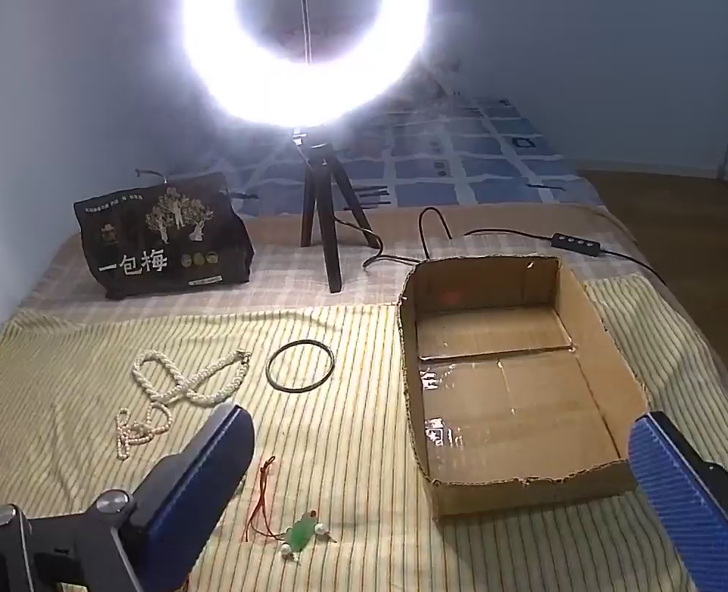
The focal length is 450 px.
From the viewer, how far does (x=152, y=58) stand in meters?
0.960

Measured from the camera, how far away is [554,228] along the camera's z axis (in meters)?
0.640

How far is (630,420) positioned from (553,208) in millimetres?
479

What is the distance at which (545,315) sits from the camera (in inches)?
18.19

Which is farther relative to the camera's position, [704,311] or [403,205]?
[704,311]

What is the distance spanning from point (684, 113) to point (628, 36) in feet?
1.503

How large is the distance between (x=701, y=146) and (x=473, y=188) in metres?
1.623

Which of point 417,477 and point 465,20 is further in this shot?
point 465,20

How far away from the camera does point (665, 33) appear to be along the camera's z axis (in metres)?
1.333

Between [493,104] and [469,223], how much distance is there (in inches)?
40.33

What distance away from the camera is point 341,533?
0.992ft

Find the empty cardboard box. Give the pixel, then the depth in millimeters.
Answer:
(612, 383), 335 millimeters

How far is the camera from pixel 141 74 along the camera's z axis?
3.043 ft

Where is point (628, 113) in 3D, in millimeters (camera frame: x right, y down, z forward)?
(1108, -788, 1580)

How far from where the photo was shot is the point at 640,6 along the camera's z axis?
129.2 cm

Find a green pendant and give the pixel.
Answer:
[295, 531]

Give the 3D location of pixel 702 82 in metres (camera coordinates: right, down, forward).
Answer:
(1.456, -0.950, 1.411)

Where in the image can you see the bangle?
(300,365)

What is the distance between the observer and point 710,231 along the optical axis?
1.253m

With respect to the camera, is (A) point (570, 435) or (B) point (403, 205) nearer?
(A) point (570, 435)

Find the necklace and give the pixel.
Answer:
(177, 391)
